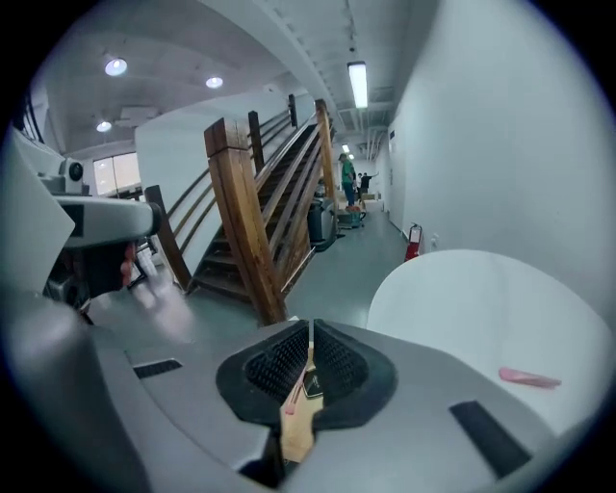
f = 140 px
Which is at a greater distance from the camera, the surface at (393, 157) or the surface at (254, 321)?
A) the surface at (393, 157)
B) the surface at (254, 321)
A
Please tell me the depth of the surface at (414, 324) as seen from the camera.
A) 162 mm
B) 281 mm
A
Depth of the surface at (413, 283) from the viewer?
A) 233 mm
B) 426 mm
A
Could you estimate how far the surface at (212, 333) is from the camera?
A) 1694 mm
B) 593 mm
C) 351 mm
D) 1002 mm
D
